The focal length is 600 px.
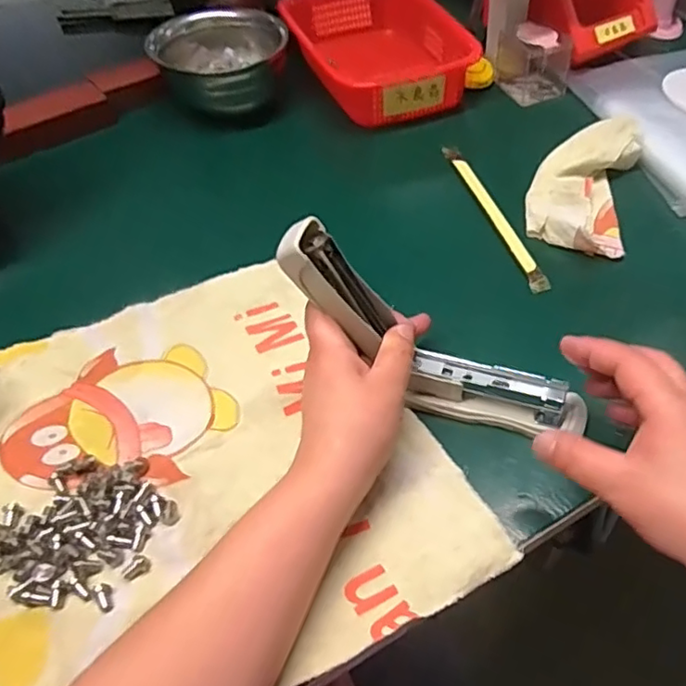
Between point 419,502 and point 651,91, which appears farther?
point 651,91

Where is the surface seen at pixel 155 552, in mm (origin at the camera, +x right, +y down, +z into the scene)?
(-103, 120, 357)

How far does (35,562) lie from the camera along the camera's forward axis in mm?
357

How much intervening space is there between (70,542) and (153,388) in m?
0.11

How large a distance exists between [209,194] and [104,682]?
0.55m

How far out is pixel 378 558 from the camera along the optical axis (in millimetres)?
333

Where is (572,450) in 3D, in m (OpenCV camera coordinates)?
(0.119, 0.056, 0.294)

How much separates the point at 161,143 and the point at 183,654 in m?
0.54

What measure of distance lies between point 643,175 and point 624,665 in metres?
0.67

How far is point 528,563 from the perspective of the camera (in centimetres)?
88.1

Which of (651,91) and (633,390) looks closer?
(633,390)

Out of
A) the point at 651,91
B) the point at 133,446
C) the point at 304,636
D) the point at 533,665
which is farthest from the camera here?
the point at 533,665

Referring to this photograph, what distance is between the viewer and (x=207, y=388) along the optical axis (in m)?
0.43

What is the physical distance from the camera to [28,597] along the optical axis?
34.6cm

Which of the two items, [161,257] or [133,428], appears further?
[161,257]

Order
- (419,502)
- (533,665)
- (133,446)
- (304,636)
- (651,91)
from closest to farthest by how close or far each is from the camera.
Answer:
(304,636) → (419,502) → (133,446) → (651,91) → (533,665)

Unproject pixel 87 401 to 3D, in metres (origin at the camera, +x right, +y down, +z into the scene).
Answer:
(-0.165, 0.042, 0.436)

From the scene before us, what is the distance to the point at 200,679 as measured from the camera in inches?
10.09

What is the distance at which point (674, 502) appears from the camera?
25.9 centimetres

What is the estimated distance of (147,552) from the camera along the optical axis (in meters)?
0.36

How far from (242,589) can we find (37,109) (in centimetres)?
53.5

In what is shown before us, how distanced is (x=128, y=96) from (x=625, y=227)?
51.6 cm

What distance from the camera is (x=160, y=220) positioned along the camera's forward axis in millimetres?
693
